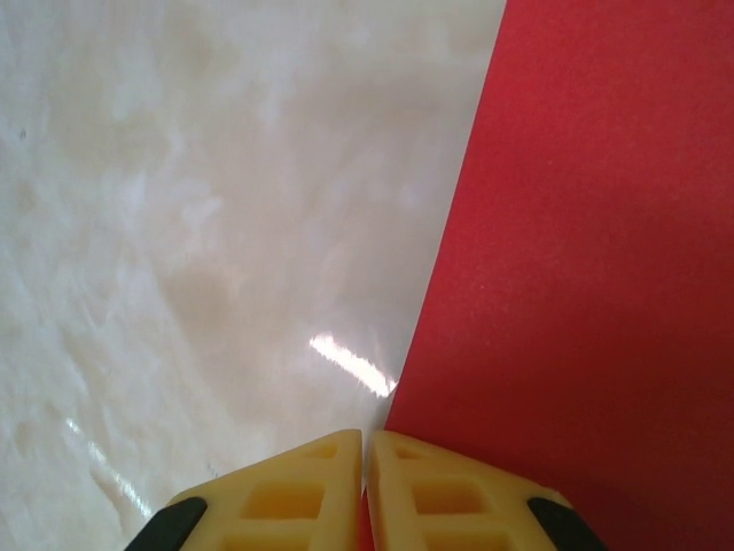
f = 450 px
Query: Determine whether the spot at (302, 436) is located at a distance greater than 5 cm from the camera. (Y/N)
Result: Y
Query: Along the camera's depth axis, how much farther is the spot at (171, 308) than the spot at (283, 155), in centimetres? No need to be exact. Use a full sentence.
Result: In this image, the spot at (171, 308) is behind the spot at (283, 155) by roughly 2 cm.
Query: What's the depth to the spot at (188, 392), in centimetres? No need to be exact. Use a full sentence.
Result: From the viewpoint of this photo, the spot at (188, 392) is 12 cm away.
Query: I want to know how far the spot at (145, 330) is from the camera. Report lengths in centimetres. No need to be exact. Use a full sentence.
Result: By my estimate, the spot at (145, 330) is 13 cm from the camera.
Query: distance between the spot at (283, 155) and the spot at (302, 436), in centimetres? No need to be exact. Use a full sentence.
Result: The spot at (283, 155) and the spot at (302, 436) are 6 cm apart.
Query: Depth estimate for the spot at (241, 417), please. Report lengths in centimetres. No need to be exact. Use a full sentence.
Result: In camera coordinates, the spot at (241, 417) has a depth of 11 cm.
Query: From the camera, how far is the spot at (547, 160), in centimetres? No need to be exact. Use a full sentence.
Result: The photo places the spot at (547, 160) at a depth of 8 cm.
